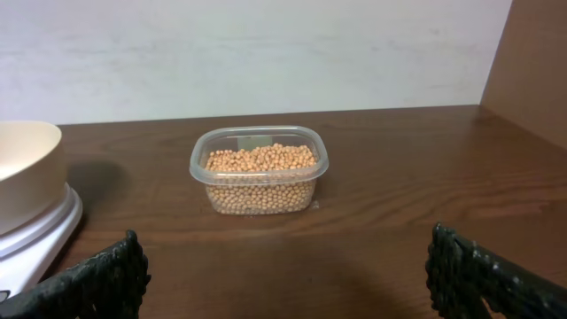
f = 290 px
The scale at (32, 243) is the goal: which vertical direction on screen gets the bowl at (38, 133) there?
down
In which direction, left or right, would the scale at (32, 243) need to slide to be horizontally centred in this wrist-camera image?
right
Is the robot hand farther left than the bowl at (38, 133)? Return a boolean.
false
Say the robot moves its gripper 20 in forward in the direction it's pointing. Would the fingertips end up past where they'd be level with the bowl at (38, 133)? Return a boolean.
true
